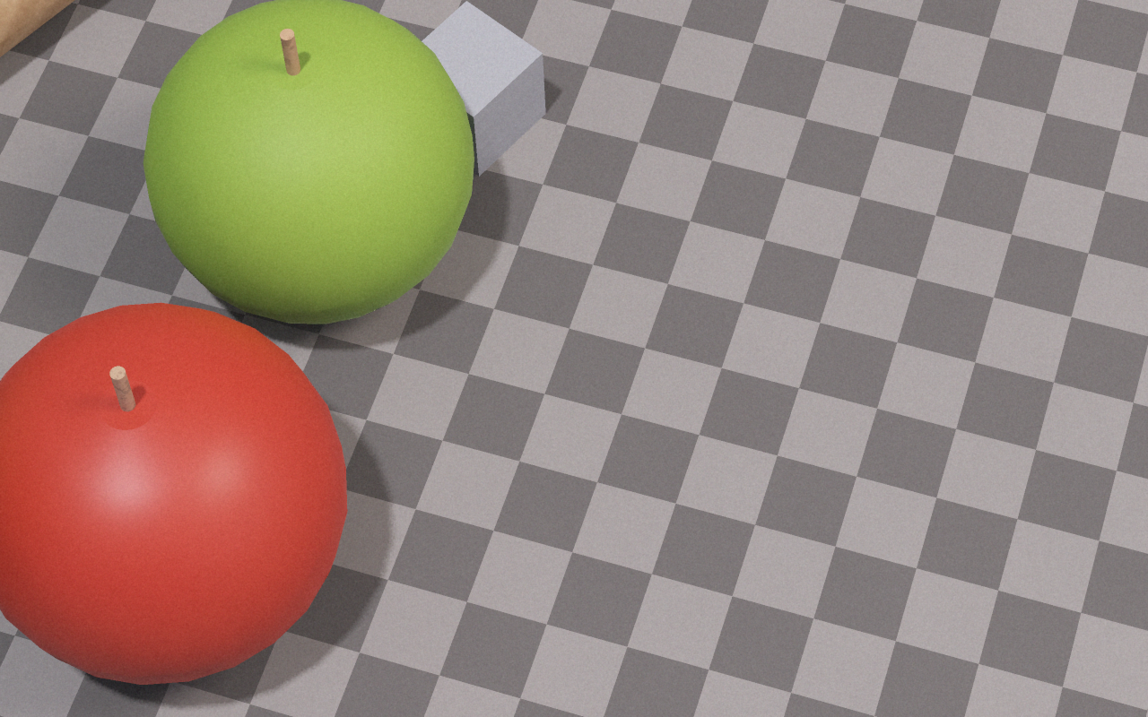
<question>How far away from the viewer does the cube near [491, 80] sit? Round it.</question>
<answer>53cm</answer>
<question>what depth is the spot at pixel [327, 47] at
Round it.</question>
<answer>49cm</answer>
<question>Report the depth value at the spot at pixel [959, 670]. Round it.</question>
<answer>48cm</answer>
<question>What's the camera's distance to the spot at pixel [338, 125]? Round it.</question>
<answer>48cm</answer>
